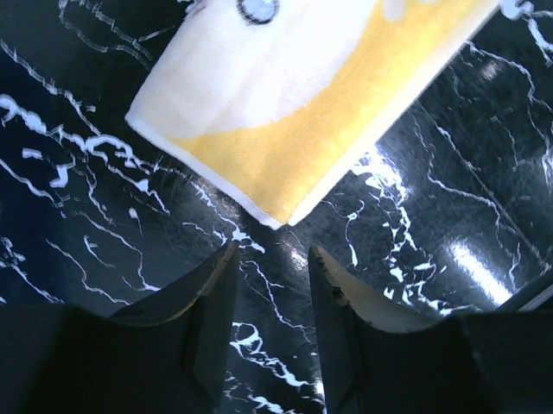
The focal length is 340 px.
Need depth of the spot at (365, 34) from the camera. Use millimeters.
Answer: 176 mm.
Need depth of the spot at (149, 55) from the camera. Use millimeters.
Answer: 191 mm.
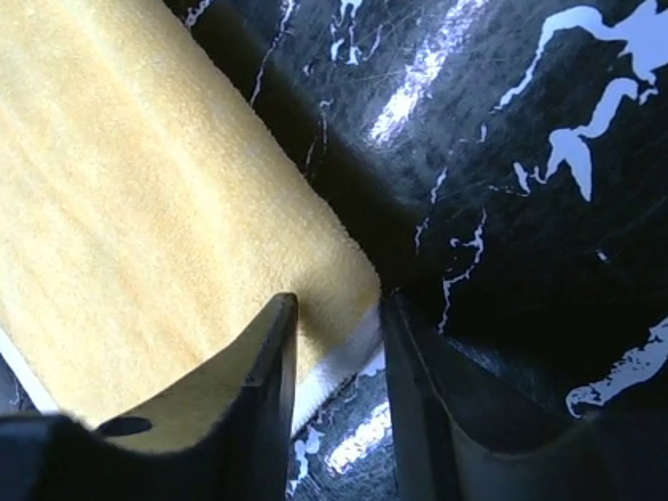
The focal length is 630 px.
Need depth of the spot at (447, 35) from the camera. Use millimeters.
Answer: 119 mm.
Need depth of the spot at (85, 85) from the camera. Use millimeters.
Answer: 187 mm.
